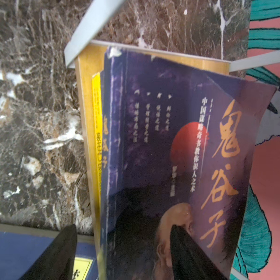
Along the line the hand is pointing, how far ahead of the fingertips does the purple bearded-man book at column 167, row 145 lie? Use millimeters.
31 millimeters
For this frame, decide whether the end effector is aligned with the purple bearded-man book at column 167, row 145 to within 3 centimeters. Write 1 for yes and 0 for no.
0
